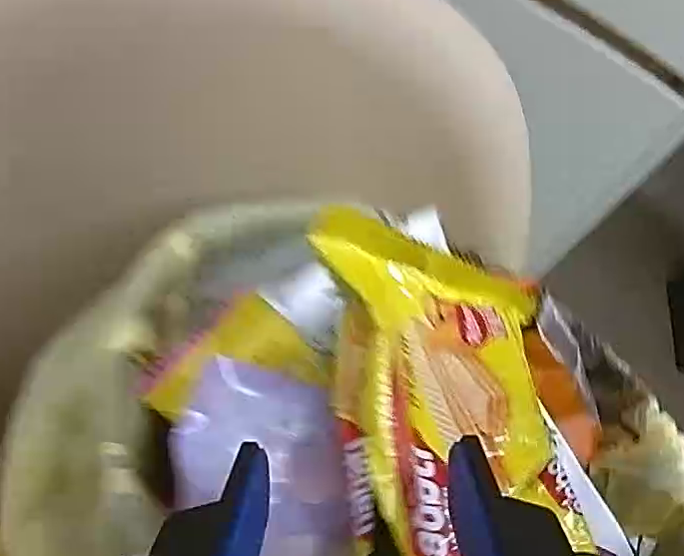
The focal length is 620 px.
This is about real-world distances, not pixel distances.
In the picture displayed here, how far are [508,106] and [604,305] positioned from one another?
1.403m

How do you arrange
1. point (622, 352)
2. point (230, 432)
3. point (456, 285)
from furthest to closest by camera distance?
point (622, 352)
point (456, 285)
point (230, 432)

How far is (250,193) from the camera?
0.780 feet

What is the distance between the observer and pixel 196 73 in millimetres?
204

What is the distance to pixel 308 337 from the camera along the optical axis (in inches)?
6.45

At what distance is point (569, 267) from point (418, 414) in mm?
1508

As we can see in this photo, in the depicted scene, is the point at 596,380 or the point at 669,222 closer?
the point at 596,380

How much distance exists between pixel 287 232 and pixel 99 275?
7.7 cm

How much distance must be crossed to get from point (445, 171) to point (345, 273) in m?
0.122

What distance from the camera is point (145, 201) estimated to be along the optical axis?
8.73 inches

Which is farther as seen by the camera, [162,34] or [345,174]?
[345,174]

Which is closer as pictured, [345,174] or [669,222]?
[345,174]

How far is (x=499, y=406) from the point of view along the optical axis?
0.506 feet

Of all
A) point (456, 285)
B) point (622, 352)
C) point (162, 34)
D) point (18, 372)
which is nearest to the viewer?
point (456, 285)

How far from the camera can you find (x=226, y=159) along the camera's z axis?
0.742 ft

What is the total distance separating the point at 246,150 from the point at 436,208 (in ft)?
0.287

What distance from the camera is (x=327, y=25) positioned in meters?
0.213

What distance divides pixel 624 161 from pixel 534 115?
0.429ft

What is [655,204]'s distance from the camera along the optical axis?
190.4 centimetres

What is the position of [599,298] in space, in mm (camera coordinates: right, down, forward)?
(675, 49, 1515)

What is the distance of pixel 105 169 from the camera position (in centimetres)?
20.8

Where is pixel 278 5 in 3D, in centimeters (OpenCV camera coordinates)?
(-2.3, -9.7, 20.3)

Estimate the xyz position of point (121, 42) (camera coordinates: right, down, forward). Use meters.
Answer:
(-0.074, -0.080, 0.187)
